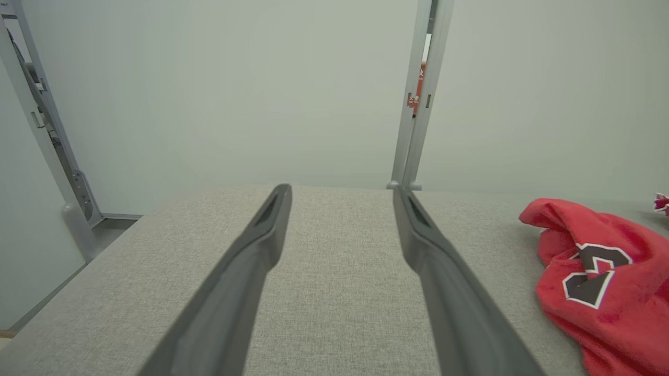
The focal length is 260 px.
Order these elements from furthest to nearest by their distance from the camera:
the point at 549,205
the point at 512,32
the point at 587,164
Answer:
the point at 587,164, the point at 512,32, the point at 549,205

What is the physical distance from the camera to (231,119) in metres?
0.70

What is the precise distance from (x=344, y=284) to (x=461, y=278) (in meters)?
0.21

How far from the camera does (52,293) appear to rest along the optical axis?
539 millimetres

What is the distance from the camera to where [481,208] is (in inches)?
16.26

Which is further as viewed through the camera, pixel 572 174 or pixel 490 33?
pixel 572 174

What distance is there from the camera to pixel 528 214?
324 mm

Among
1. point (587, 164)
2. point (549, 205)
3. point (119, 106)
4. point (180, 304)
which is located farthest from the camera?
point (587, 164)

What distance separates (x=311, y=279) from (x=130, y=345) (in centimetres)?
16.3

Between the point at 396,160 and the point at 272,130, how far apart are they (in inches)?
14.37

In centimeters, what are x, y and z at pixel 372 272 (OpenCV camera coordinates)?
(4.3, 10.2, 27.8)

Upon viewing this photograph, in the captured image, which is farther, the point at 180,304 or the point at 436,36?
the point at 436,36

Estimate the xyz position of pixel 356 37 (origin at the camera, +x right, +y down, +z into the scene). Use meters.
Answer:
(0.057, -0.342, 0.610)

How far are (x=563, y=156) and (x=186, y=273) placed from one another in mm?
980

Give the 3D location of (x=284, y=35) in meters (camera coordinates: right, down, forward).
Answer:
(-0.116, -0.345, 0.608)

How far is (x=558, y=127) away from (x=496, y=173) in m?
0.20

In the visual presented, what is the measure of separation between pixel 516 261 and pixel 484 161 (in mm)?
526

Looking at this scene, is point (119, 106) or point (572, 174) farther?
point (572, 174)

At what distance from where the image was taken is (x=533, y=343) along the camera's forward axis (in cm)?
21.3

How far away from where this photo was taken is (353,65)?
2.090ft

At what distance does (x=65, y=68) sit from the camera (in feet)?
2.06

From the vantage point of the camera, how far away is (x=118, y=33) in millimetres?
599

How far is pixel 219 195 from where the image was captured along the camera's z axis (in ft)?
1.41
